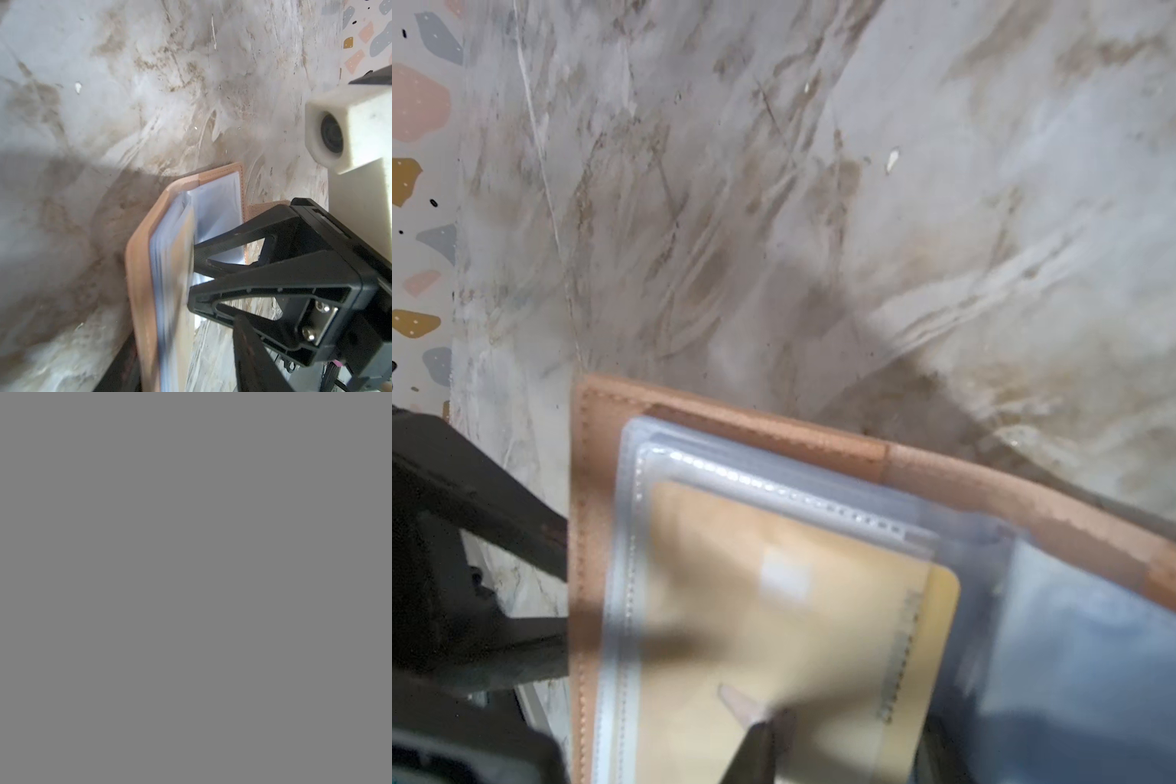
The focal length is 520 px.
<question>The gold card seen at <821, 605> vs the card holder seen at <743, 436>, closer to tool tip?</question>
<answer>gold card</answer>
